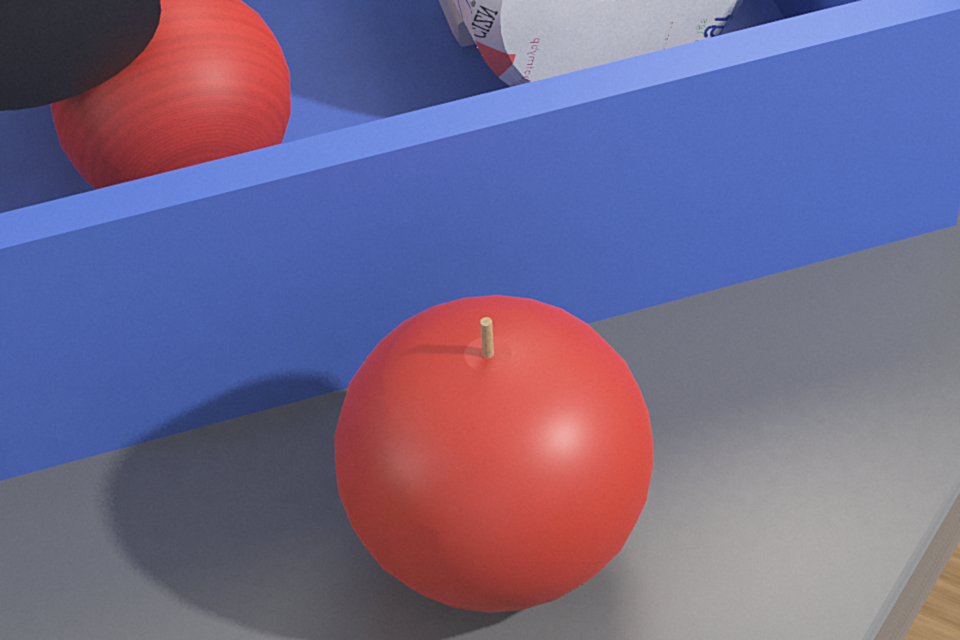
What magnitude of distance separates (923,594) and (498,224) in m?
0.135

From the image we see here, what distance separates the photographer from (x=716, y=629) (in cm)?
56.1

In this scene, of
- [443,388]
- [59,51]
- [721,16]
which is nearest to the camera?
[443,388]

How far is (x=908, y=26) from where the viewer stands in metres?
0.588

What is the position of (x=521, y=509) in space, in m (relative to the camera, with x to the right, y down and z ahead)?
(0.009, 0.040, 0.523)

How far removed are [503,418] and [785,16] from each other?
221 mm

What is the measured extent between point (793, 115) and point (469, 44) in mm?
130

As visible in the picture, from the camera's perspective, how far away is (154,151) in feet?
2.023

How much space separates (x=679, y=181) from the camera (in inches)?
23.66

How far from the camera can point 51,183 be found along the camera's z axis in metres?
0.666

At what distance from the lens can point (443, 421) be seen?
0.525 metres

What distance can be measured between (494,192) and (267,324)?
6.3cm

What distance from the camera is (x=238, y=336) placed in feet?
1.938

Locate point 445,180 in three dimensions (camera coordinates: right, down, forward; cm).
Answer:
(-0.8, -3.2, 57.6)

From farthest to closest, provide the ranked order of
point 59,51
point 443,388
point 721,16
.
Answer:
point 721,16, point 59,51, point 443,388

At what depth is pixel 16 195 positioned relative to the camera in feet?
2.177

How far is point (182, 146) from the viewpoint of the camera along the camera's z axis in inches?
24.28

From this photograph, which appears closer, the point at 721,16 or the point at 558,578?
the point at 558,578

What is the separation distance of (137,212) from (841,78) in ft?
0.562

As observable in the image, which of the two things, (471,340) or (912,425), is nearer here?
(471,340)

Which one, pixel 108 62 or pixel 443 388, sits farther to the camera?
pixel 108 62

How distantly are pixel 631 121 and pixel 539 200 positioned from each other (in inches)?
1.16

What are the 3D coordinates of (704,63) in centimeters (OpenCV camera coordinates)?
(5.3, -6.0, 58.0)
